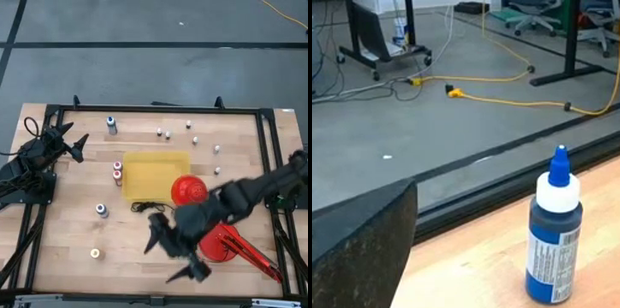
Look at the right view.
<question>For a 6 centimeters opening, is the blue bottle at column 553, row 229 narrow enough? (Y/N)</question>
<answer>Y</answer>
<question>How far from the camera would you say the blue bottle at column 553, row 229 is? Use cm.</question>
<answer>24.8</answer>
